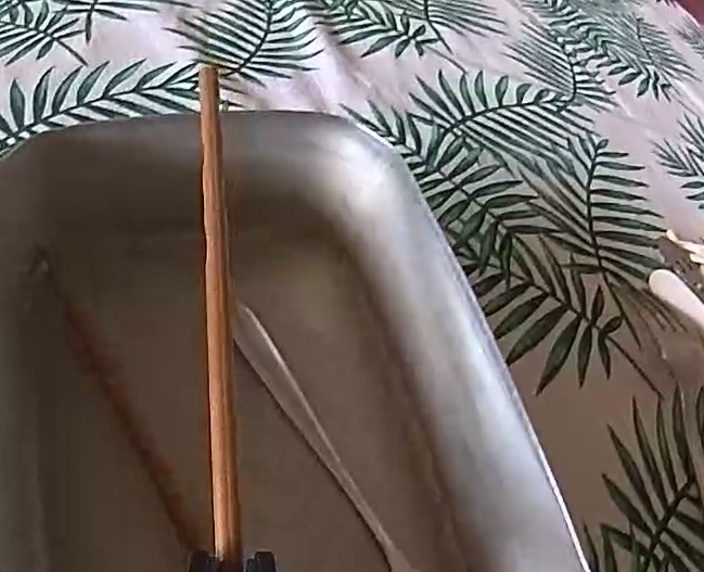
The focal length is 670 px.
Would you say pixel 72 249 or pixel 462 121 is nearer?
pixel 72 249

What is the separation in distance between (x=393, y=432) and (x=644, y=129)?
300 mm

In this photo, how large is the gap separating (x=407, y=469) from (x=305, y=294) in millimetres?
69

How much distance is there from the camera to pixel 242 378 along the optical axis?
0.20 m

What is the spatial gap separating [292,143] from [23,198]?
3.33 inches

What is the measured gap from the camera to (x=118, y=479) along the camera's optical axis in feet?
0.56

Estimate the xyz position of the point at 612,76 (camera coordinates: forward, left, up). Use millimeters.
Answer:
(435, -187, 153)

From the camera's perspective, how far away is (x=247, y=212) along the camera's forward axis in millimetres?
228

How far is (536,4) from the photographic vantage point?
488 mm

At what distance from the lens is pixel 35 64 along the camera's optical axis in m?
0.29

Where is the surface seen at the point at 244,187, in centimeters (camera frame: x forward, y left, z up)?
(21.9, 3.5, 3.3)

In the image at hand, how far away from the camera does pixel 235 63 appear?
0.32 meters

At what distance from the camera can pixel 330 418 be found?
20.1 centimetres

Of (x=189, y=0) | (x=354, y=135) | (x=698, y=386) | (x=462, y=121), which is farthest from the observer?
(x=189, y=0)

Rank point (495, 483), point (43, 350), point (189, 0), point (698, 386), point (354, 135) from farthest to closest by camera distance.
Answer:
point (189, 0), point (698, 386), point (354, 135), point (43, 350), point (495, 483)

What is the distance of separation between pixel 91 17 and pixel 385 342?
25.3 cm

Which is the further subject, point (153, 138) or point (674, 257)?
point (674, 257)

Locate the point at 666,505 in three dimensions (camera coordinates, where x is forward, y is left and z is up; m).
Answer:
(0.215, -0.118, -0.073)

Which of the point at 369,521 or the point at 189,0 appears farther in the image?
the point at 189,0

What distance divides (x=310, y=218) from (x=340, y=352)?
1.97 inches

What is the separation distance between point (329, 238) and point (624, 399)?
0.418ft

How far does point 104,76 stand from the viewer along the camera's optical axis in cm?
29.4

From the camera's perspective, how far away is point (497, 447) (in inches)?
6.47
